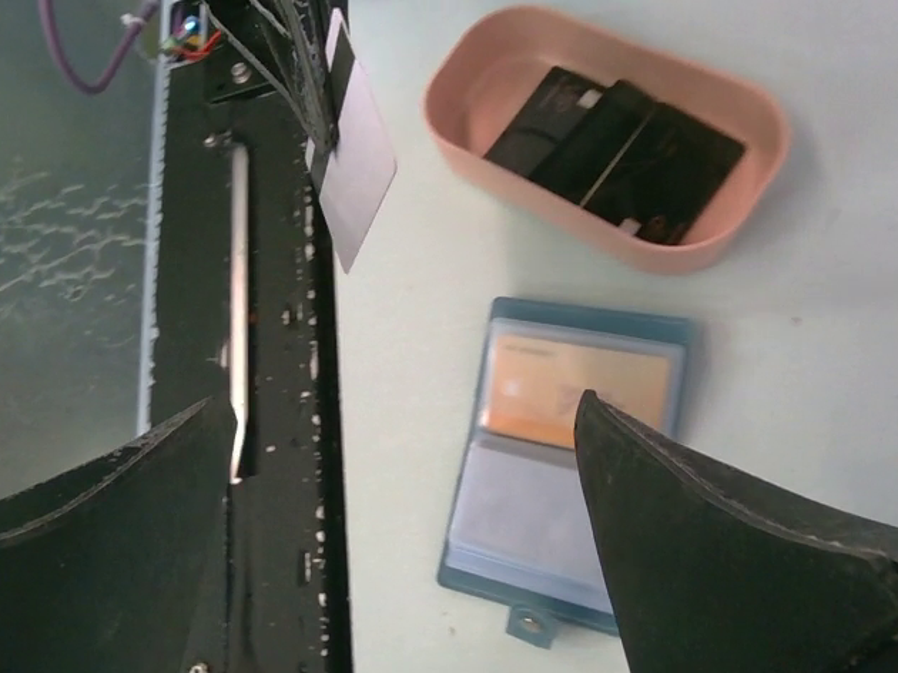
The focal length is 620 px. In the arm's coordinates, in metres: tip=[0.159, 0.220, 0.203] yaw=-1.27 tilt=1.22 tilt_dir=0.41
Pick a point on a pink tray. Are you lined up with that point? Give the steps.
Pink tray: pixel (526, 39)
Going straight down, the gripper lands at: (507, 480)
Offset right in the image ≈ 0.028 m
Offset up in the image ≈ 0.260 m
Image right, in the arm's axes = (cos(yaw), sin(yaw)) = (cos(-1.27), sin(-1.27)) = (0.296, -0.955)
Image up, in the arm's axes = (-sin(yaw), cos(yaw)) = (0.955, 0.296)
Move = offset right × image right + offset up × image up = 0.028 × (0.296, -0.955) + 0.260 × (0.955, 0.296) = (0.257, 0.050) m
Goal = tip + move = (0.159, 0.220) + (0.257, 0.050) = (0.416, 0.270) m
Length of the move = √(0.257² + 0.050²) = 0.262 m
Lined up (within 0.02 m)? 0.262 ≥ 0.02, so no
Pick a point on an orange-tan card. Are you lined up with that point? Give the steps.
Orange-tan card: pixel (543, 370)
Going straight down, the gripper lands at: (507, 480)
Offset right in the image ≈ 0.023 m
Offset up in the image ≈ 0.054 m
Image right, in the arm's axes = (cos(yaw), sin(yaw)) = (cos(-1.27), sin(-1.27)) = (0.296, -0.955)
Image up, in the arm's axes = (-sin(yaw), cos(yaw)) = (0.955, 0.296)
Move = offset right × image right + offset up × image up = 0.023 × (0.296, -0.955) + 0.054 × (0.955, 0.296) = (0.058, -0.006) m
Goal = tip + move = (0.159, 0.220) + (0.058, -0.006) = (0.217, 0.214) m
Length of the move = √(0.058² + (-0.006)²) = 0.058 m
Lined up (within 0.02 m)? 0.058 ≥ 0.02, so no
